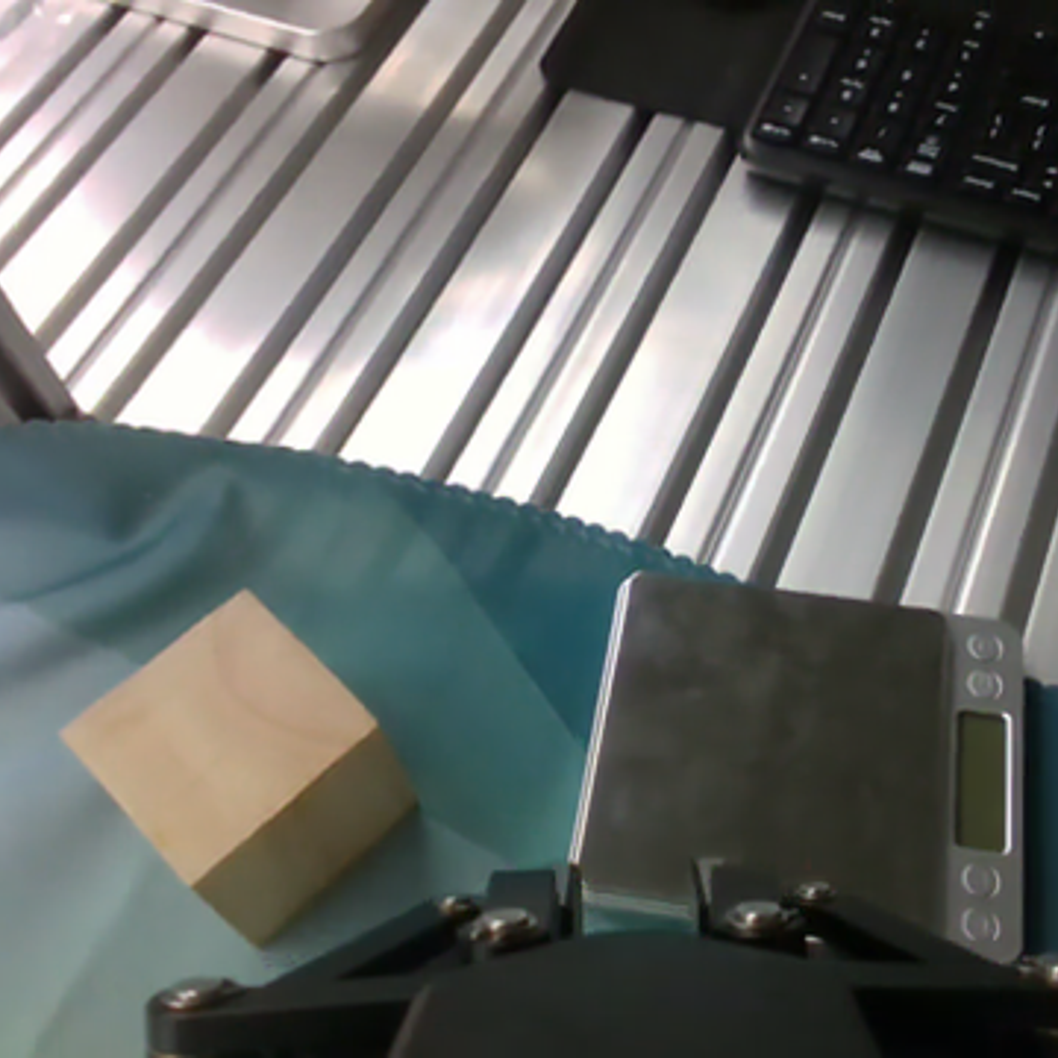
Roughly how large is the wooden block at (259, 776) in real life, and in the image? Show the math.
Physical span ≈ 7.8 cm
Edge pixels: (156, 657), (341, 871)
Span in the image = √((341 − 156)² + (871 − 657)²) = 283 px
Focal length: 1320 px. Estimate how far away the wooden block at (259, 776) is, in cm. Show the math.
Distance = focal length × physical span ÷ span in the image = 1320 × 7.8 ÷ 283 = 36.4 cm
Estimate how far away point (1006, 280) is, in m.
0.50
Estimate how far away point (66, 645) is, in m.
0.42
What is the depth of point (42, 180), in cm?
53.3
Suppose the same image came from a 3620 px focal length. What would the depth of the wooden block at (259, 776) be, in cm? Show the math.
Distance = focal length × physical span ÷ span in the image = 3620 × 7.8 ÷ 283 = 99.8 cm
